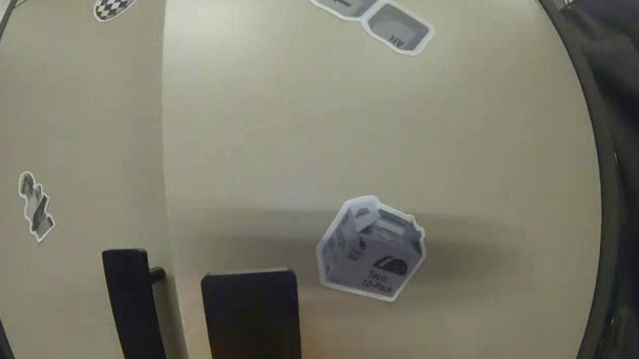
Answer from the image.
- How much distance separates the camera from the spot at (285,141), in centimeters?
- 15.1cm
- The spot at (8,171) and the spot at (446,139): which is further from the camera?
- The spot at (8,171)
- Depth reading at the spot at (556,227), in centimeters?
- 14.7cm
